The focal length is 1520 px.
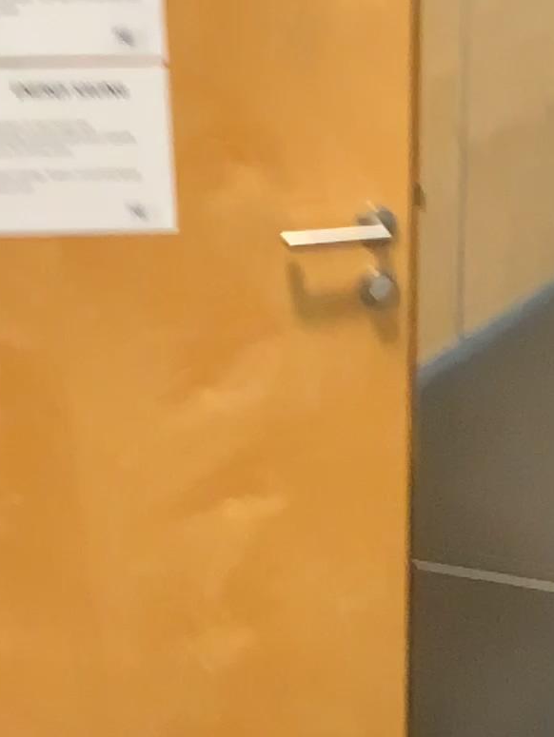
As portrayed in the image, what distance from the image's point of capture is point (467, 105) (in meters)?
5.06

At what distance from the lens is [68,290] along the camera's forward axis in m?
2.06

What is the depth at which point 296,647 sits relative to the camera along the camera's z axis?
2.26 m

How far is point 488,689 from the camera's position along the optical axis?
111 inches

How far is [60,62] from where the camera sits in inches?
77.2

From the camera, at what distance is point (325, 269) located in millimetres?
2060

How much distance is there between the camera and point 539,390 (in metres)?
4.58

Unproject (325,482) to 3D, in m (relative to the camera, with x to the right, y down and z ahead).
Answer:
(0.07, 0.16, 2.17)

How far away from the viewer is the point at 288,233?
6.72 ft

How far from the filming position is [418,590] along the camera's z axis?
126 inches
